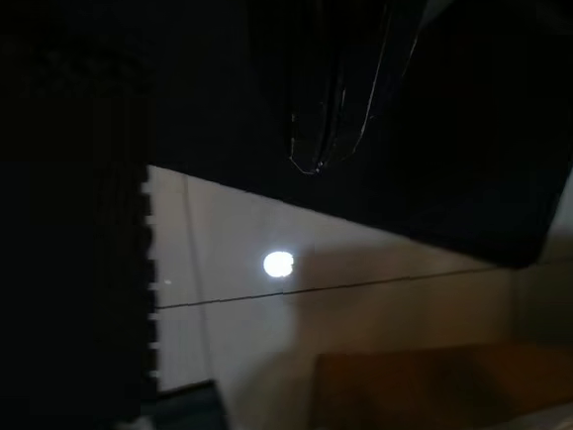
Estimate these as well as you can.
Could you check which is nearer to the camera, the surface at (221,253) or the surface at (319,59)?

the surface at (319,59)

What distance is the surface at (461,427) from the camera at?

approximately 41.7cm

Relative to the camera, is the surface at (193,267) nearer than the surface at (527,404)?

no

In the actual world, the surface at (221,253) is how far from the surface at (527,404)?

approximately 44.2cm

